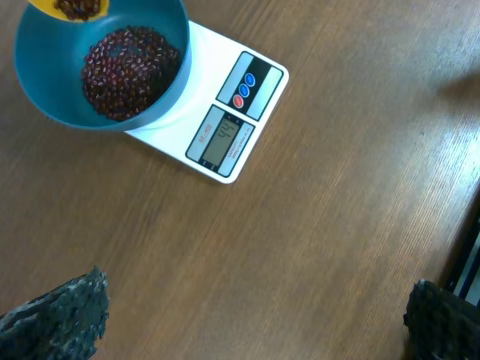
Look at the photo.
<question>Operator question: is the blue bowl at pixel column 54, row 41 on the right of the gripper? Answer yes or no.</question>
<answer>No.</answer>
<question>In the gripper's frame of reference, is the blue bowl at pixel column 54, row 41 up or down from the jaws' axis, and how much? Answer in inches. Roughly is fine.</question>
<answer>Up 2 inches.</answer>
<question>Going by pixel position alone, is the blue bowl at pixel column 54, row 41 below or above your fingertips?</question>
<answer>Above.</answer>
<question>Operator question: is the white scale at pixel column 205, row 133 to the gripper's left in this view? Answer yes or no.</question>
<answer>Yes.</answer>
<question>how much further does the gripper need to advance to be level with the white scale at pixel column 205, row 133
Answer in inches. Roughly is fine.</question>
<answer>11 inches.</answer>
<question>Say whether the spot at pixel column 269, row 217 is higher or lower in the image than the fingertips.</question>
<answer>Higher.</answer>
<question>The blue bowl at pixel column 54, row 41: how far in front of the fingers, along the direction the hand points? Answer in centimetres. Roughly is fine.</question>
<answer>29 centimetres.</answer>
